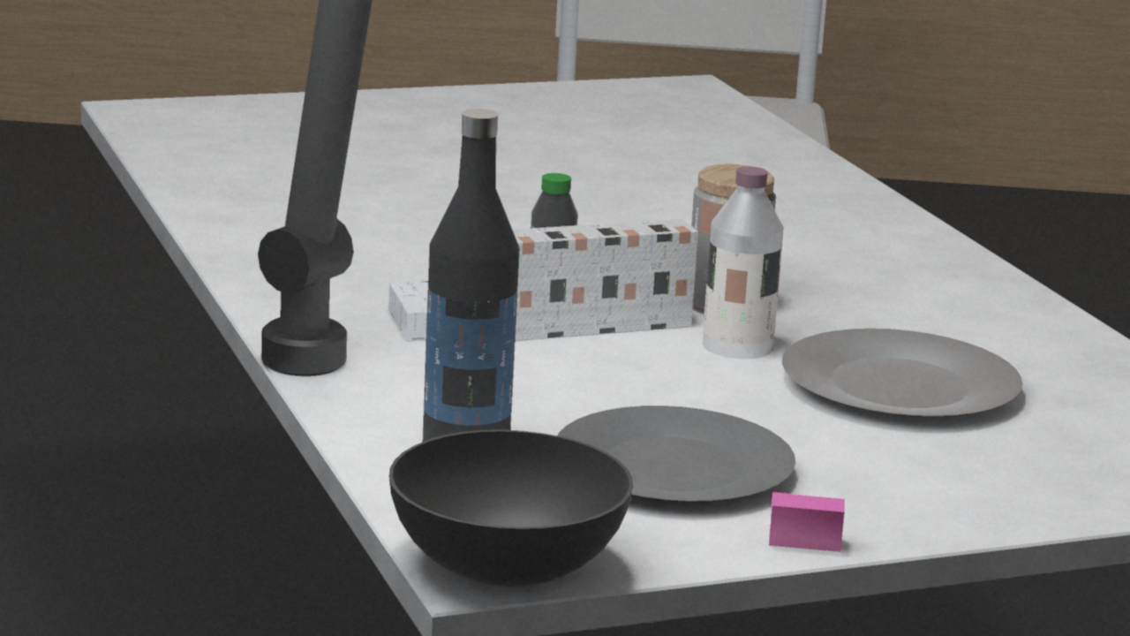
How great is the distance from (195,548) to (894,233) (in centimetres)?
112.5

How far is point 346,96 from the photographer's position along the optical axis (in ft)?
7.306

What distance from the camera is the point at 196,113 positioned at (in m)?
3.129

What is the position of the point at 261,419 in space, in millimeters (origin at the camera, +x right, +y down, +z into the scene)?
(-463, 154, 3842)

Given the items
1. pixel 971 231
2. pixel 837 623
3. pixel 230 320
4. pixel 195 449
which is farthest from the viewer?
pixel 971 231

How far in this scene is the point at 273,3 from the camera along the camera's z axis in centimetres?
518.9

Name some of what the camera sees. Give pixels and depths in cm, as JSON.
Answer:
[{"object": "bottle", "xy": [743, 271], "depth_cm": 238.7}, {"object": "plate", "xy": [687, 450], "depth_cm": 218.6}]

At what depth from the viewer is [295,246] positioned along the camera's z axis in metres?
2.271

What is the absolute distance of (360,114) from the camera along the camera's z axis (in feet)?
10.383

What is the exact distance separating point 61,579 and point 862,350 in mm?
1318

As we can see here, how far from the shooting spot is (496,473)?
2027 millimetres

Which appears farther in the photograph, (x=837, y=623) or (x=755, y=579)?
(x=837, y=623)

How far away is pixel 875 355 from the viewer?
2430 millimetres

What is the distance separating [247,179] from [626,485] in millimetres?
1052

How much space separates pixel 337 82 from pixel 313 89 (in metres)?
0.024

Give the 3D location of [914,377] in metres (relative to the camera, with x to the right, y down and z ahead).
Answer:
(0.331, 0.056, 2.383)

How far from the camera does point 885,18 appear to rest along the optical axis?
16.829ft
